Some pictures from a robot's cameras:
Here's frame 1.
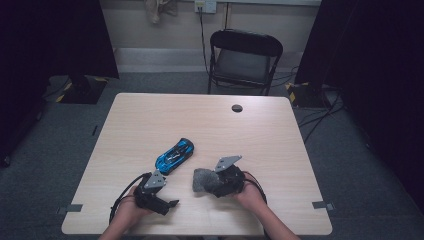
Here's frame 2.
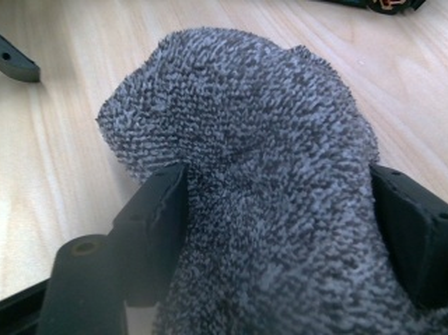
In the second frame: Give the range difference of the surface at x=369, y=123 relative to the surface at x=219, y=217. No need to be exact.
41mm.
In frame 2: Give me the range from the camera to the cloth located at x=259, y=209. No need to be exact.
The cloth located at x=259, y=209 sits about 78mm away.
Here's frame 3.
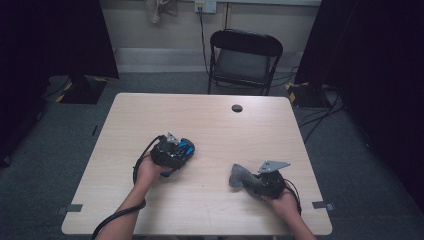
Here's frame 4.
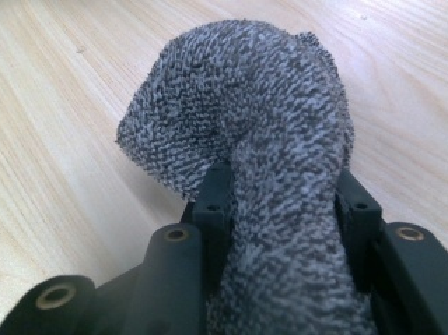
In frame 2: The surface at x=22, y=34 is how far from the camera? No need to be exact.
It's 178mm away.
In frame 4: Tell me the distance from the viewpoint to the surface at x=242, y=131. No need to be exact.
I'd say 85mm.
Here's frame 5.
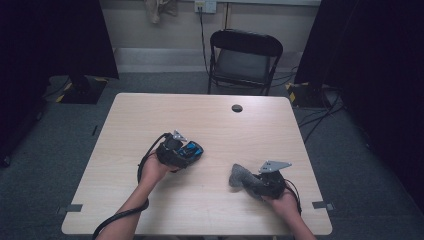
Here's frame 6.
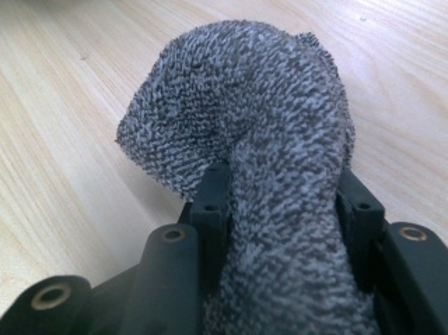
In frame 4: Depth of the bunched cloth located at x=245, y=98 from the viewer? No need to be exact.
Close to 83mm.
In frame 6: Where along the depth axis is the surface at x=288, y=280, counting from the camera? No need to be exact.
Around 61mm.
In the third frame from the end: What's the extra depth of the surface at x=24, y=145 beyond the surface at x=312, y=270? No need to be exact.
My estimate is 93mm.
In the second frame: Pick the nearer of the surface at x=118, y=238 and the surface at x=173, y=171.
The closer one is the surface at x=118, y=238.
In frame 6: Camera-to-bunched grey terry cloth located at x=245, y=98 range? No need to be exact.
Depth: 85mm.
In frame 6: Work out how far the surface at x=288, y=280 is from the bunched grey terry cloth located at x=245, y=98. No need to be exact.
roughly 49mm
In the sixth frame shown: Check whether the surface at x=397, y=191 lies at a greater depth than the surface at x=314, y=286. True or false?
true
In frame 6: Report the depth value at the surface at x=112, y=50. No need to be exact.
Its depth is about 187mm.
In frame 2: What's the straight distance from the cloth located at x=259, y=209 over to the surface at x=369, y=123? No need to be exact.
Somewhere around 78mm.
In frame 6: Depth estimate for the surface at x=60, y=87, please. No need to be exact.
Around 177mm.
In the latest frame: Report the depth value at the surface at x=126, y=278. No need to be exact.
It's 66mm away.
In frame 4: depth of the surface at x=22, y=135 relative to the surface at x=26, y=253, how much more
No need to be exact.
32mm, approximately.
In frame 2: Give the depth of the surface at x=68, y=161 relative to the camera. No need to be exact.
Looks like 136mm.
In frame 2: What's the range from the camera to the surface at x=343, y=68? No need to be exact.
Roughly 142mm.
